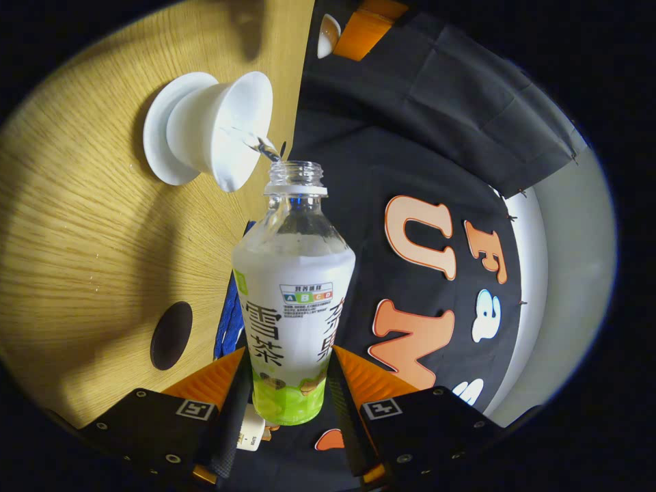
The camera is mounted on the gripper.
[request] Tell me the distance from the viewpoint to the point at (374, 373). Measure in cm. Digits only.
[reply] 9.4
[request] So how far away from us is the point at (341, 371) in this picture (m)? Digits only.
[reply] 0.098
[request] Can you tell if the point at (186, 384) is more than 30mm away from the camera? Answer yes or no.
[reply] yes
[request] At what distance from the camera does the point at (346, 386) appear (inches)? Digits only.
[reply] 3.2
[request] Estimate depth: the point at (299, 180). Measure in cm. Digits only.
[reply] 8.9
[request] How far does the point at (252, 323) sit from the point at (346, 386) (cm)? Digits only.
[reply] 6.3
